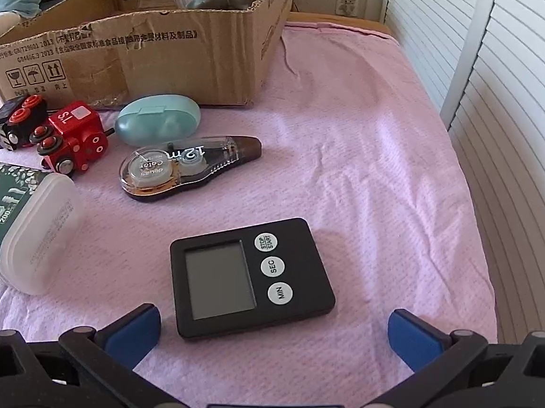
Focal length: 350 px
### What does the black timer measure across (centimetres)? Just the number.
6.8

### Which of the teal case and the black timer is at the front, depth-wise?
black timer

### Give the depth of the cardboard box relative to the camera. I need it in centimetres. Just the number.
20.6

